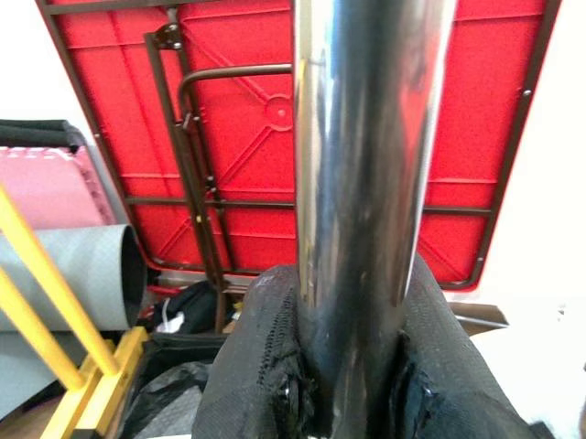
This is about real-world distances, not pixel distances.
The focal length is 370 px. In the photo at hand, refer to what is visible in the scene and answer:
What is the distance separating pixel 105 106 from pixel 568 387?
3.399ft

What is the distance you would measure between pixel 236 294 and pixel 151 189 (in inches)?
14.06

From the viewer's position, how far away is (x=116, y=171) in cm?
86.0

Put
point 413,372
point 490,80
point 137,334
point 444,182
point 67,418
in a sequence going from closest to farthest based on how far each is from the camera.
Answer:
point 413,372, point 490,80, point 444,182, point 67,418, point 137,334

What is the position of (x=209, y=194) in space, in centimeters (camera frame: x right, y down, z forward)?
(-18.7, -4.6, 81.9)

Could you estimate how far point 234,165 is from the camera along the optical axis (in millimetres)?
787

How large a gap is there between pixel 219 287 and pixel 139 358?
0.328 metres

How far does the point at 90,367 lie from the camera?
3.063 ft

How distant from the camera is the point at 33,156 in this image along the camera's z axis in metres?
0.872

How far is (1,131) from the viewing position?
0.888 meters

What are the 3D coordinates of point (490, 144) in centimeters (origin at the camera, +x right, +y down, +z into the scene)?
(35.1, -12.8, 66.5)

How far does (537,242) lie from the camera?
834mm

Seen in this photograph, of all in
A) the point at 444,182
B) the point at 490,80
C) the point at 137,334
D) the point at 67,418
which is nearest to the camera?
the point at 490,80

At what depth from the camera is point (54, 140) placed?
2.880 ft

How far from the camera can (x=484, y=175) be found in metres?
0.700

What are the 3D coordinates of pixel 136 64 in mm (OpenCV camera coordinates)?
(-301, -288, 706)

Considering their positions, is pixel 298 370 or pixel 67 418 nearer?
pixel 298 370

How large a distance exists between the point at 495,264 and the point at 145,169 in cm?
84.0

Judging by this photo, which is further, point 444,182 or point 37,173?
point 37,173

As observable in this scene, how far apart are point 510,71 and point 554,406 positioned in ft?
1.967

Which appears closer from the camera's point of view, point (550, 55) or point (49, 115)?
point (550, 55)

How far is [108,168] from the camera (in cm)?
85.0

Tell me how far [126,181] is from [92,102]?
0.188 metres
